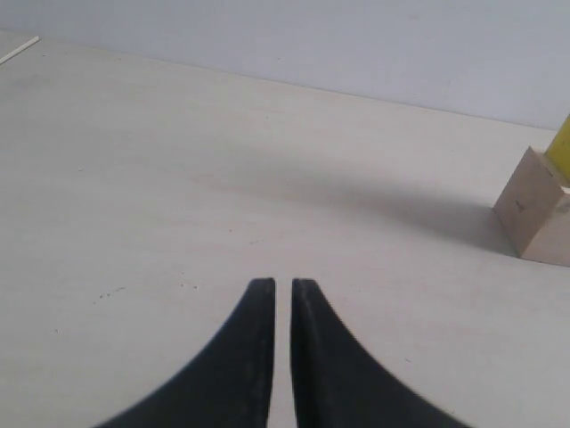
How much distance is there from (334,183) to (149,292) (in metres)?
0.228

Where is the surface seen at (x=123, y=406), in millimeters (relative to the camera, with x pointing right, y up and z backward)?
(-91, -121, -253)

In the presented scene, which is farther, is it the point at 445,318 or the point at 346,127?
the point at 346,127

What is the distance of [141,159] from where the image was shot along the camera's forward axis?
1.459 feet

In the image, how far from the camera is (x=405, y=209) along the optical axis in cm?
45.2

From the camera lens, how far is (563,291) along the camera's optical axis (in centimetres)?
39.2

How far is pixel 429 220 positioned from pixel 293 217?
0.141 meters

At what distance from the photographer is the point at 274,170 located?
18.43 inches

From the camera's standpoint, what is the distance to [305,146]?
1.705ft

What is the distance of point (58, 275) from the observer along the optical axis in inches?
12.47

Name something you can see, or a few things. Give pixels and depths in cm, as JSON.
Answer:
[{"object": "thin white stick", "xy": [20, 49], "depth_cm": 59.8}, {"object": "large cube", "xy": [537, 207], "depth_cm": 40.4}]

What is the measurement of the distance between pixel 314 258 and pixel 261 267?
4.8cm

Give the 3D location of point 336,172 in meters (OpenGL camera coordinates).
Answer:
(0.059, 0.024, -0.485)

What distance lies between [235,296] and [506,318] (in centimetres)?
21.7

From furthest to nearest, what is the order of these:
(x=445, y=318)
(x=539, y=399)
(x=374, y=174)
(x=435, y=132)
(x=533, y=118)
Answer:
(x=533, y=118), (x=435, y=132), (x=374, y=174), (x=445, y=318), (x=539, y=399)

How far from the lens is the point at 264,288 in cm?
10.8

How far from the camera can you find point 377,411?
6.2cm

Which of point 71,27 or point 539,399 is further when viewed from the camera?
point 71,27
